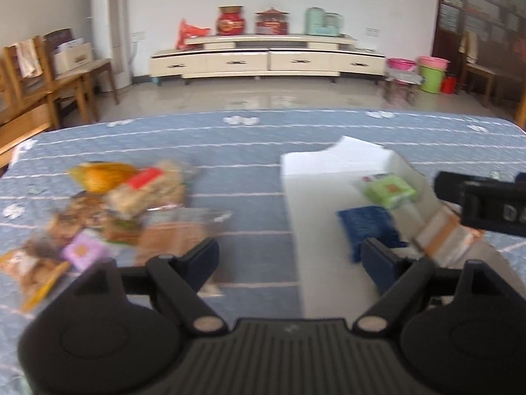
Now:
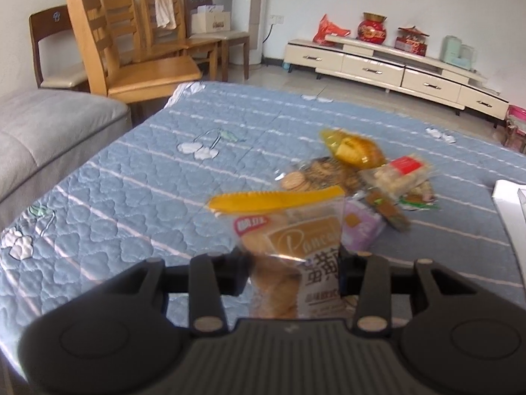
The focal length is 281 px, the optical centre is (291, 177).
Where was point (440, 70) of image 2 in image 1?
[307, 44]
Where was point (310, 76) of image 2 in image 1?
[179, 83]
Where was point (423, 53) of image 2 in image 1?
[286, 32]
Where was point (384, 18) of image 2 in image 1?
[240, 7]
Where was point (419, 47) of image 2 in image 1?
[280, 26]
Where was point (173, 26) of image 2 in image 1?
[39, 73]
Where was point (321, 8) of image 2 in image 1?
[178, 13]
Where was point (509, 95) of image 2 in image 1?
[386, 50]
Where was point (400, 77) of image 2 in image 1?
[267, 61]
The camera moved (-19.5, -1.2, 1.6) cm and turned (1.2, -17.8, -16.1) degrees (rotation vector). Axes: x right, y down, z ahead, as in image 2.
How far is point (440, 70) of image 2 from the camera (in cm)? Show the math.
Match in image 1: (307, 44)
Lens distortion: too large to triangulate
Depth ≈ 217.8 cm
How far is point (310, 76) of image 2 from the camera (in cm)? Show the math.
Match in image 1: (179, 83)
Lens distortion: too large to triangulate
Depth ≈ 260.6 cm
